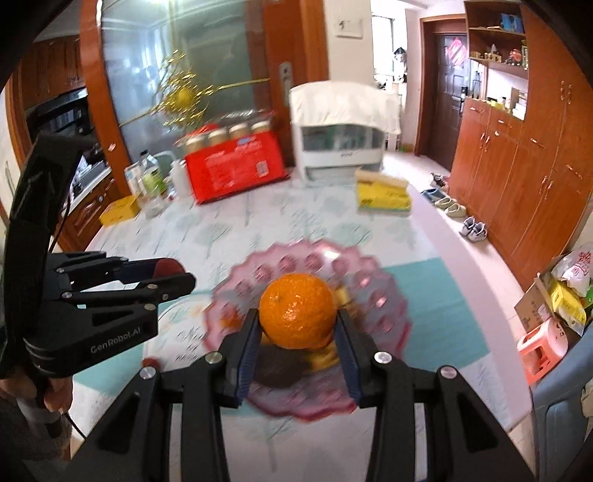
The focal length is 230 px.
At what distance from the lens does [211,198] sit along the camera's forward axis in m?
0.615

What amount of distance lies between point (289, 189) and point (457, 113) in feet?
8.914

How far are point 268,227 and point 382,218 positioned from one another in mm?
274

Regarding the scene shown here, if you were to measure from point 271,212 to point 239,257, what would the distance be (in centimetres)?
16.3

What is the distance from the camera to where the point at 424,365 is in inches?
10.59

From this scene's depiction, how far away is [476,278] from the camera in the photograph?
0.361 m

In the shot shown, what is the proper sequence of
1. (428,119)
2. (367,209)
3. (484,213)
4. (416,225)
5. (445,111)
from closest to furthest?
(416,225), (367,209), (484,213), (445,111), (428,119)

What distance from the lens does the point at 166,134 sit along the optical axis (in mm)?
653

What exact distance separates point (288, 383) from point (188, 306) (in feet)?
0.826

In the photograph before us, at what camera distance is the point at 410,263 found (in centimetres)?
41.0

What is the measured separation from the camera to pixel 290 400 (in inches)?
8.56

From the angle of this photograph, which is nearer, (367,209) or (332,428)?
(332,428)

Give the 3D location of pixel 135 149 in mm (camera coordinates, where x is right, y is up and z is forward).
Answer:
(-636, 413, 649)

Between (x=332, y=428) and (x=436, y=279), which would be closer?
(x=332, y=428)

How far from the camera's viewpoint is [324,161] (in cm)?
56.8

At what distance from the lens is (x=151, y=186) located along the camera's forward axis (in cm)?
64.5

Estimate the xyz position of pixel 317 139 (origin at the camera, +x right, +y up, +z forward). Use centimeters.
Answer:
(5.3, 30.4, 53.7)
